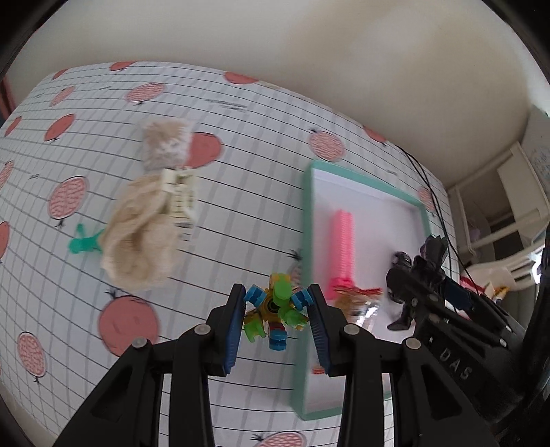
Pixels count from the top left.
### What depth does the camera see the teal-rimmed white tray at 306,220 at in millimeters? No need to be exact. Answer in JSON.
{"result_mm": 235}

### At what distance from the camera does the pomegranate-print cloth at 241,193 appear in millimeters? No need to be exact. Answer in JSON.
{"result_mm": 237}

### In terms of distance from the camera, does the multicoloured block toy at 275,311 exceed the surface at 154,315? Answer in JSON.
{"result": false}

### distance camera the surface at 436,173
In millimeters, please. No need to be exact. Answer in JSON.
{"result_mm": 464}

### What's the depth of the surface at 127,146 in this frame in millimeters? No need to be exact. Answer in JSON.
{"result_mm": 211}

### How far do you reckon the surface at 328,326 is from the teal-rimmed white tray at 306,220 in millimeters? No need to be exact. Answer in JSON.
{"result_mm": 163}

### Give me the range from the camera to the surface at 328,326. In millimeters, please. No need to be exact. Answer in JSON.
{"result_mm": 82}

